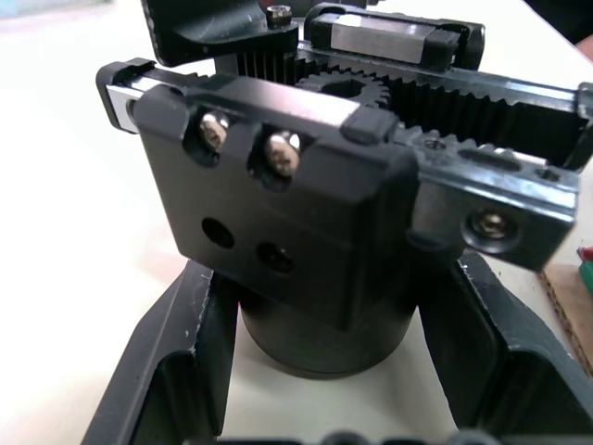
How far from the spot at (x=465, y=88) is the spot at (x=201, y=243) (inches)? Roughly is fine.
2 inches.
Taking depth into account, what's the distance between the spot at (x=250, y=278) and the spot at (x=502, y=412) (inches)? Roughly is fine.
2 inches.
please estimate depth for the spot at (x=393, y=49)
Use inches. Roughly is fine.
3 inches.
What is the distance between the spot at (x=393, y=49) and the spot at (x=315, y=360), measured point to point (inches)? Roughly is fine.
3 inches.
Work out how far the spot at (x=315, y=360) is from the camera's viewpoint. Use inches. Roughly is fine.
3 inches.
